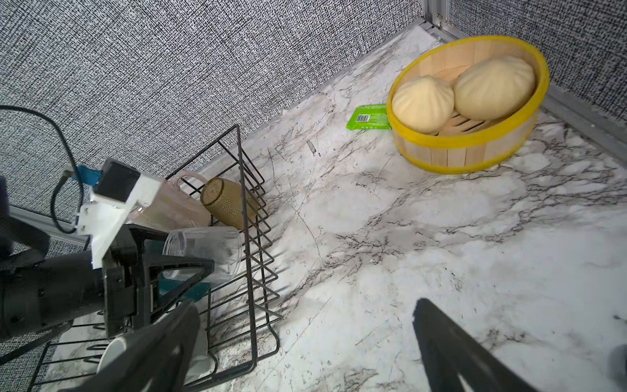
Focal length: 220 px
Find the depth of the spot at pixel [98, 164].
59.2 centimeters
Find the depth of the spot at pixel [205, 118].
54.6 centimeters
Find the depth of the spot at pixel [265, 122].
58.1 centimeters
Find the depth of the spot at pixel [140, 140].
56.4 centimeters
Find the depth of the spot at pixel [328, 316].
28.5 centimeters
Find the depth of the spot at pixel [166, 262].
25.3 centimeters
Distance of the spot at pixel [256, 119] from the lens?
57.3 centimeters
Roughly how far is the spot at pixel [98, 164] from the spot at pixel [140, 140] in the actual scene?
15.0 centimeters
